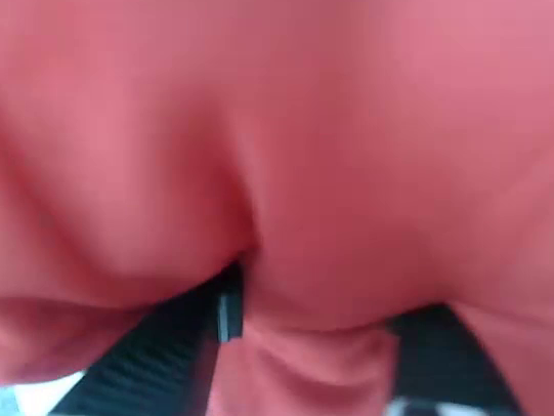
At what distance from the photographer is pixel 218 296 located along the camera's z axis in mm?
119

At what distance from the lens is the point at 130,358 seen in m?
0.095

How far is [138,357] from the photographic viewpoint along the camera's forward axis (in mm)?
95

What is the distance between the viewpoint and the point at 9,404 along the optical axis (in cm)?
17.6
